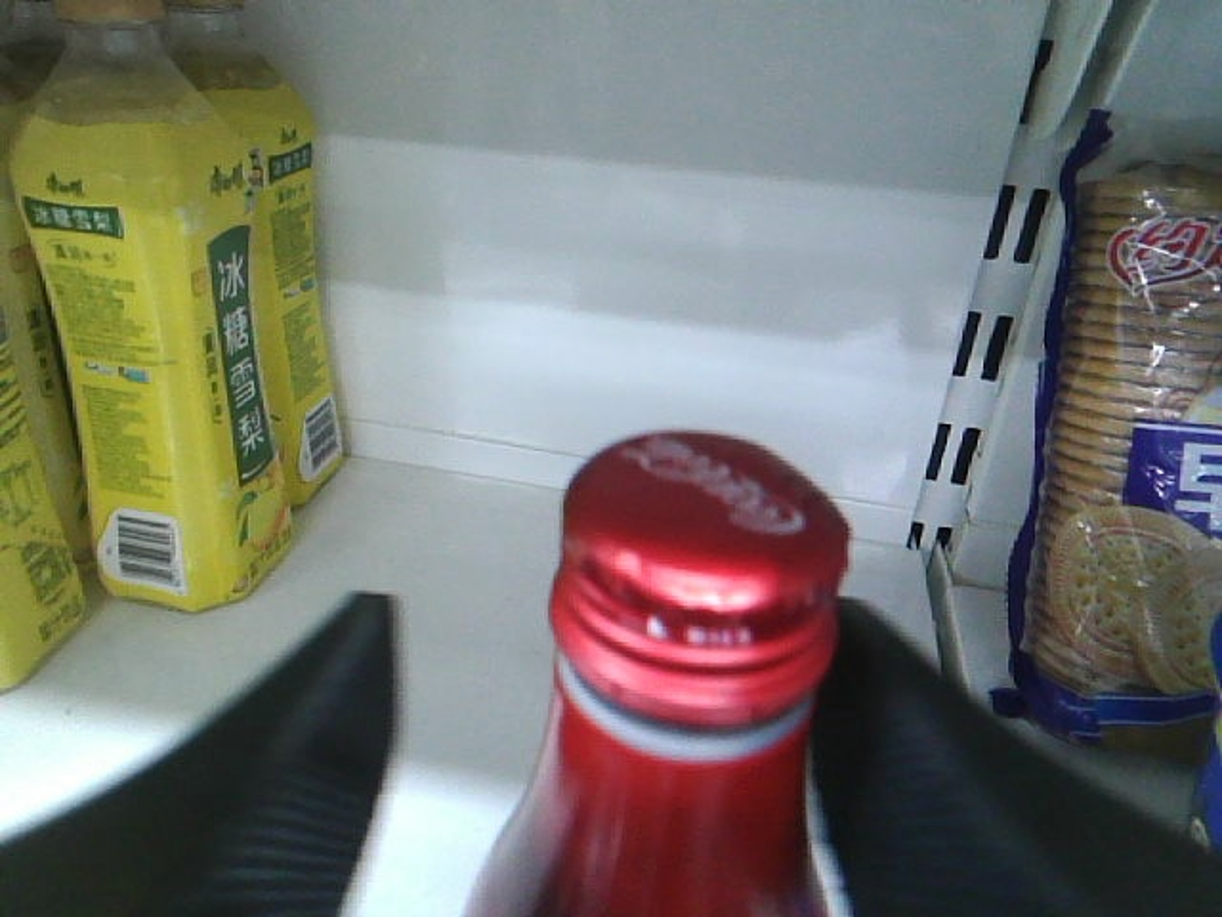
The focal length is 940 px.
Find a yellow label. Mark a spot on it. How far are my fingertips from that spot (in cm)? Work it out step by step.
Where the fingertips would meet: at (612, 663), depth ≈ 12.0 cm
Yellow label: at (134, 209), depth ≈ 27.8 cm
Ahead = object depth - fingertip depth = 27.8 - 12.0 = 15.8 cm
Right of the fingertips ≈ -13.9 cm
Down from the fingertips ≈ -9.4 cm
Distance = sqrt(ahead^2 + right^2 + down^2) = sqrt(15.8^2 + (-13.9)^2 + (-9.4)^2) = 23.0 cm
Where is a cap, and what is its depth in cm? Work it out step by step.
Location: (707, 554)
Opposite edges: (562, 560), (834, 597)
Size in the image = sqrt((834 - 562)^2 + (597 - 560)^2) = 275 px
Real size ≈ 2.5 cm
Distance = focal length * real size / size in the image = 940 * 2.5 / 275 = 8.5 cm
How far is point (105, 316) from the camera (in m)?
0.30
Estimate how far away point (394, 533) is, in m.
0.40
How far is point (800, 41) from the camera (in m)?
0.34
